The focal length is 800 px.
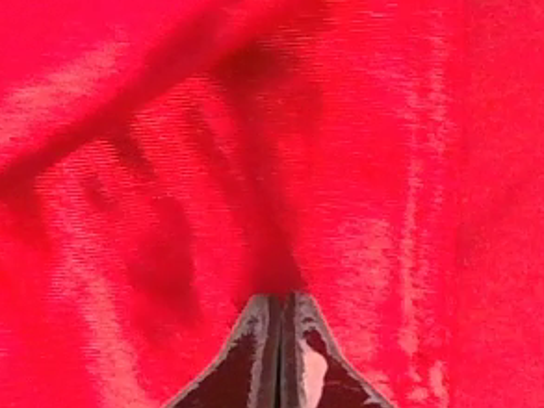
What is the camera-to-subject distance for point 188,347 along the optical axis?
15.7 centimetres

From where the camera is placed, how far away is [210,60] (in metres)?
0.136

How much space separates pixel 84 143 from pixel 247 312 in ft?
0.138

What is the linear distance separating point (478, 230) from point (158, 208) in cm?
5.9

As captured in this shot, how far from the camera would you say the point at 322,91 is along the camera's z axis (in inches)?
5.39

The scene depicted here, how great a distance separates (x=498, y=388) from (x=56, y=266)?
91 mm

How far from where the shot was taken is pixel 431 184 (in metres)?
0.144

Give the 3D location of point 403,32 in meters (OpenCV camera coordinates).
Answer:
(0.022, -0.029, 0.133)

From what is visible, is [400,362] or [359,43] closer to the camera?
[359,43]

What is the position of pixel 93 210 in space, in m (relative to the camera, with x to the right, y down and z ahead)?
(-0.033, 0.001, 0.149)

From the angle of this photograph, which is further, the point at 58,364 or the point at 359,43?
the point at 58,364

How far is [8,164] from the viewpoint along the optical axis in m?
0.141

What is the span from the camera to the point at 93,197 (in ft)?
0.486

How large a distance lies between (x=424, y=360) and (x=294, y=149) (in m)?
0.051

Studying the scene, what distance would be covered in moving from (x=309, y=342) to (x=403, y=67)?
5.0cm

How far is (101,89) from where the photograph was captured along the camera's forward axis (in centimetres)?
13.4

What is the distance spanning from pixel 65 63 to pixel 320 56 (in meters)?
0.042

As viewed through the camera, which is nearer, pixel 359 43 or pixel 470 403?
pixel 359 43

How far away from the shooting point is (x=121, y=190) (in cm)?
14.7

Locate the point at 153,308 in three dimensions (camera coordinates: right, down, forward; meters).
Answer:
(-0.023, 0.020, 0.155)

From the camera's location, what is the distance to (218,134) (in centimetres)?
14.2
